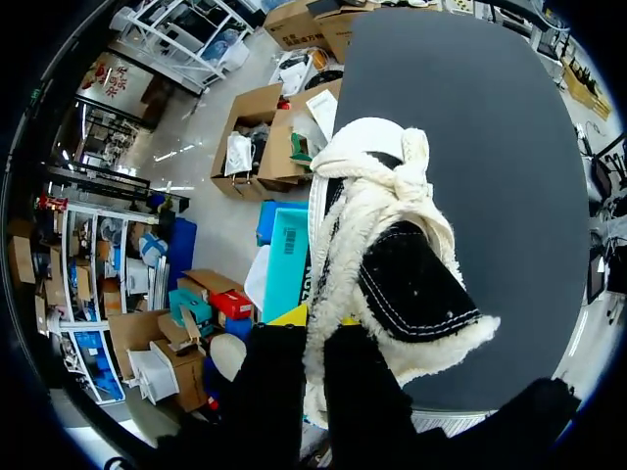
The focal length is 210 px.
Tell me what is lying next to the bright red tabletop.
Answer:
The tabletop is dark grey, not red, and a black item with fluffy cream trim is on it.
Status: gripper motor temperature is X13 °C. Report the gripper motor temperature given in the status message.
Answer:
The gripper motor temperature is X13 °C.
Where along the depth axis is the shoebox at (289, 258), counting from the camera? Answer in a sentence.
Answer:
Its depth is about 32.0 cm.
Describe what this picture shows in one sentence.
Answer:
A fisheye view shows a black item with fluffy cream trim at the edge of a dark grey table, with dark gripper fingers at the bottom and cluttered boxes and shelves around it.
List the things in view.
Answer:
Fluffy-trimmed black item, grey table, cardboard boxes, white shelves, turquoise box, red box, gripper fingers
